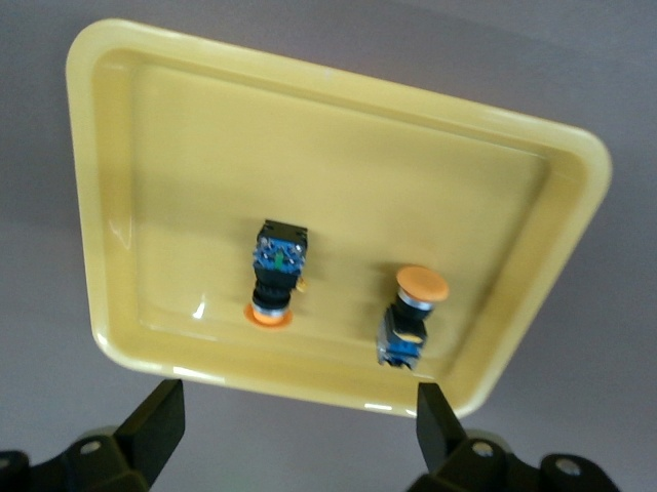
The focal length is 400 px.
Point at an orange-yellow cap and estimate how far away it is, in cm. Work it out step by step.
Pixel: (421, 282)
Edges: (397, 272), (447, 296)
Span in the image = sqrt((447 - 397)^2 + (296 - 272)^2) = 55 px
True span ≈ 4.0 cm
Distance = focal length * true span / span in the image = 400 * 4.0 / 55 = 29.1 cm
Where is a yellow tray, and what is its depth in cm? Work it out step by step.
Pixel: (206, 138)
Edges: (77, 182), (547, 291)
Span in the image = sqrt((547 - 77)^2 + (291 - 182)^2) = 482 px
True span ≈ 33.1 cm
Distance = focal length * true span / span in the image = 400 * 33.1 / 482 = 27.5 cm
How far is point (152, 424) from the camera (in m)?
0.123
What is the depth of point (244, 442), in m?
0.423
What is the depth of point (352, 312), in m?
0.337
